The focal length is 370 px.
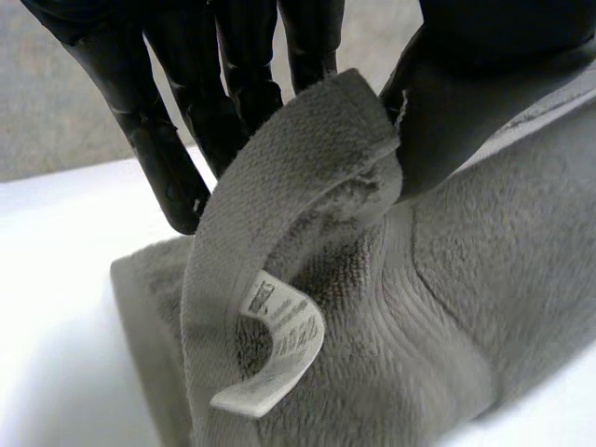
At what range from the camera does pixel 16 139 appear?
0.501m

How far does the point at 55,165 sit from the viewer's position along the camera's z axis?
53.4 centimetres

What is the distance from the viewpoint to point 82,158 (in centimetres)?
55.1

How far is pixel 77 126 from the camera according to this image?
537 mm

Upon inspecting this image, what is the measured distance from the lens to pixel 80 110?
53.3 centimetres

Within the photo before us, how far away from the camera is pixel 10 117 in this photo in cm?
49.1

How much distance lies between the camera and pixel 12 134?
0.497 m

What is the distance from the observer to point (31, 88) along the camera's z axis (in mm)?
493

